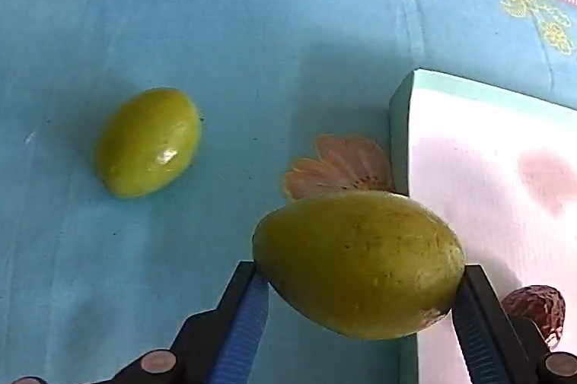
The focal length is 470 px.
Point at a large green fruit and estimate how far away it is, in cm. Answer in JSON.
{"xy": [358, 263], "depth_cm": 10.1}
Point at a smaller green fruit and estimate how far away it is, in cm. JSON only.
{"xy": [149, 141], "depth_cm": 17.0}
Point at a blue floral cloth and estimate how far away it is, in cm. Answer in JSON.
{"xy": [58, 41], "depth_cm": 20.1}
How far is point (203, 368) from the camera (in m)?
0.07
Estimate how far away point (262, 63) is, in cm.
24.2
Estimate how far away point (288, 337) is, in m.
0.18
